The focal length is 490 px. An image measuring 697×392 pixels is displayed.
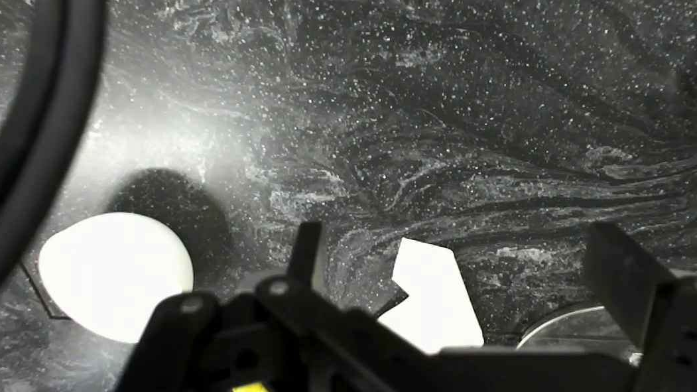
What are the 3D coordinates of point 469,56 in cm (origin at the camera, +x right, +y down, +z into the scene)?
(7.5, -8.6, 29.7)

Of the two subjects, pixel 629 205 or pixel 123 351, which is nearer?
pixel 629 205

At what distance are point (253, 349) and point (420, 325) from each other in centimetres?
31.5

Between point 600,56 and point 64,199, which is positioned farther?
point 64,199

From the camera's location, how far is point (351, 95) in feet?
1.058

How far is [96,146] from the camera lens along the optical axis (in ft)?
1.239

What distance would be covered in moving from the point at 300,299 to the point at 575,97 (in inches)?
10.07

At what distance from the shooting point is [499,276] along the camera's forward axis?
37.8cm

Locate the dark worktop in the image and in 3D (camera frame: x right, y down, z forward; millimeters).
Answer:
[430,99], at (53, -63, 315)

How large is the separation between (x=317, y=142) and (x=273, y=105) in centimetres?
4.0

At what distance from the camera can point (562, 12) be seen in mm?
276

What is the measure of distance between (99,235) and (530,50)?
13.09 inches

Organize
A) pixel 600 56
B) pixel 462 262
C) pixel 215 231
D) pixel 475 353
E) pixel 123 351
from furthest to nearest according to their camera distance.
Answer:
pixel 123 351
pixel 215 231
pixel 462 262
pixel 600 56
pixel 475 353

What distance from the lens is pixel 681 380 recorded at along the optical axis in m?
0.078

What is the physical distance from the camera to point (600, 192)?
0.328 m

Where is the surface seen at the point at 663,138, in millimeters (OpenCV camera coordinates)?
(200, -37, 303)

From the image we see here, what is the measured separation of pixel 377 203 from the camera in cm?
36.1

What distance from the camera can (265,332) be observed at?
0.111 m
